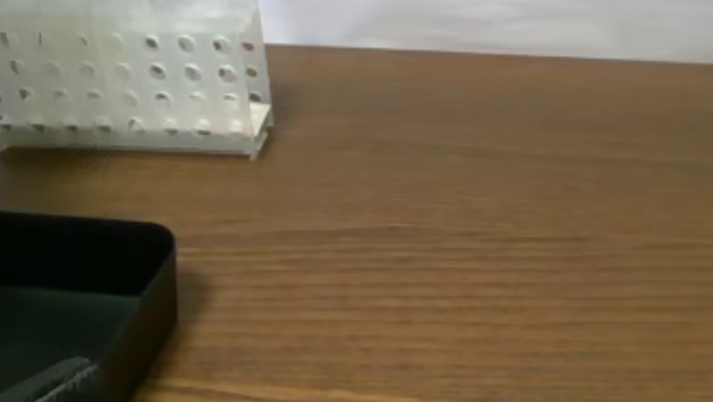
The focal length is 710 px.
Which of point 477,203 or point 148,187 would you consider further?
point 148,187

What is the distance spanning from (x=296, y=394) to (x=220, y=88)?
0.23 meters

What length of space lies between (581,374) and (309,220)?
0.18 m

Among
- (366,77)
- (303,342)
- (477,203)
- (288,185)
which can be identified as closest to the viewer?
(303,342)

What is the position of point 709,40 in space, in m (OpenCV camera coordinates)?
(0.302, -0.138, 0.570)

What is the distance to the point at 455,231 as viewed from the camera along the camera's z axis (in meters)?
0.41

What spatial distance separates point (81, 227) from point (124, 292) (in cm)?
3.9

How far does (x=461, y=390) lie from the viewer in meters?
0.31

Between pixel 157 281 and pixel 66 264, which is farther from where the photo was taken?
pixel 66 264

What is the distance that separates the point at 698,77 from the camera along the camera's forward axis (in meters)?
0.56

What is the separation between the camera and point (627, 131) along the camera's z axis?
1.612 feet

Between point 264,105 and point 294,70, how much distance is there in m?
0.12

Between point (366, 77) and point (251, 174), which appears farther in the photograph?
point (366, 77)

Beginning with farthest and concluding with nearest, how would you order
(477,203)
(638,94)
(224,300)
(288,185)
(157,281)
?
(638,94)
(288,185)
(477,203)
(224,300)
(157,281)

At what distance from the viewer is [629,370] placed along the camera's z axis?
31.1 centimetres

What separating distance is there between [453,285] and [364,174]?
12.0 cm

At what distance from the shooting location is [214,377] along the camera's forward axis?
0.33m

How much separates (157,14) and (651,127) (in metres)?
0.34

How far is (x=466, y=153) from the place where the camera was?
1.564 feet

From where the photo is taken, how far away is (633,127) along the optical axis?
49.4 cm

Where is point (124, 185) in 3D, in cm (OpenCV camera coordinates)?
(-14.2, -1.0, 46.7)

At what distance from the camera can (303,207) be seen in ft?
1.42

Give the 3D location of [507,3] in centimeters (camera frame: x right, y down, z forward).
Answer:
(12.9, -16.8, 58.9)
